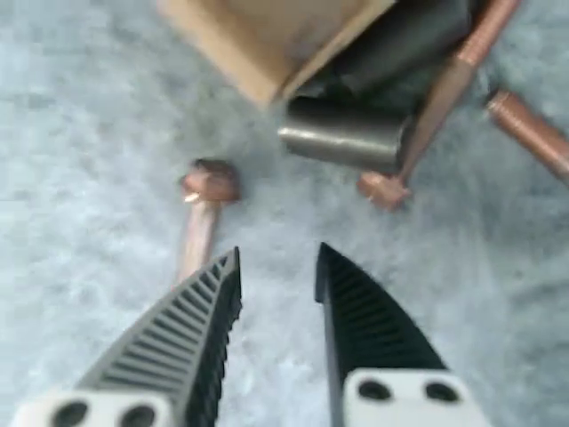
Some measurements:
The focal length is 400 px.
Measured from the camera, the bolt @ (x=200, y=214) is 14 centimetres away.
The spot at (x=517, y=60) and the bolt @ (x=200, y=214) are 11 centimetres apart.
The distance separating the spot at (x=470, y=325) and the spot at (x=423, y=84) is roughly 9 centimetres.
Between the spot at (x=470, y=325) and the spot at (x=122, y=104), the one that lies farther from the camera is the spot at (x=470, y=325).
